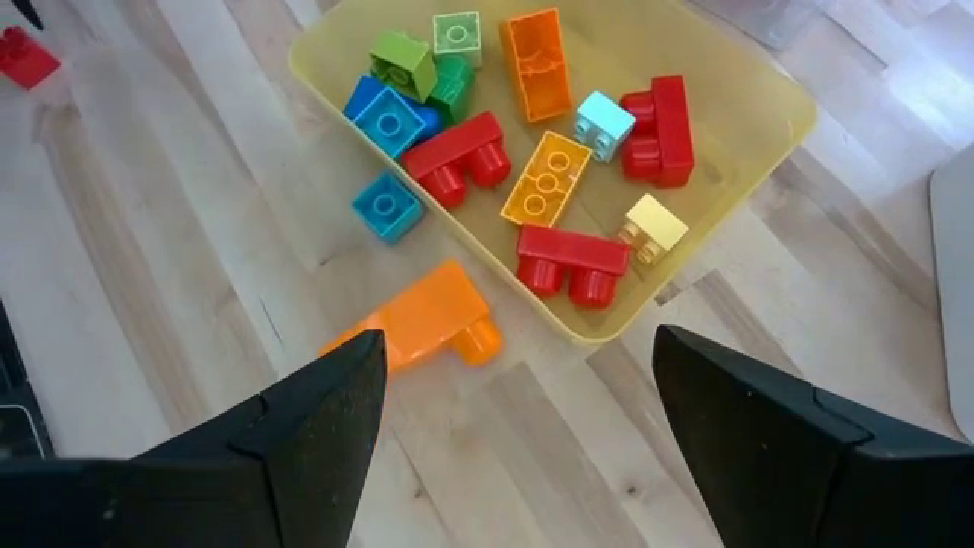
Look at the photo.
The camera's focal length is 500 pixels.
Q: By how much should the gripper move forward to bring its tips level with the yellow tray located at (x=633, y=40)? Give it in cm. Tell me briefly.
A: 29.0 centimetres ahead.
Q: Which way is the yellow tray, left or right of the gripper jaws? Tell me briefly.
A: right
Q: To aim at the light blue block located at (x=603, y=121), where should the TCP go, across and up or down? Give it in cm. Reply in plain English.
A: Needs 6.0 centimetres right and 3.6 centimetres up to point at the light blue block located at (x=603, y=121).
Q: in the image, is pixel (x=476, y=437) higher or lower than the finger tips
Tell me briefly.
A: In the image, pixel (x=476, y=437) appears lower than the finger tips.
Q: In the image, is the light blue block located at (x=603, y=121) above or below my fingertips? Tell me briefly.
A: In the image, the light blue block located at (x=603, y=121) is above the fingertips.
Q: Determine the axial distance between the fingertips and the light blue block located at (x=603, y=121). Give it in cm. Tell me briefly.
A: Around 21.8 centimetres forward.
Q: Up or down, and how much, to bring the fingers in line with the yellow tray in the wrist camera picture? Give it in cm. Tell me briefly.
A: 8.6 centimetres up relative to the gripper axis.
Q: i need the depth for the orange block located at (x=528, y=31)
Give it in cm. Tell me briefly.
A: Around 30.4 centimetres.
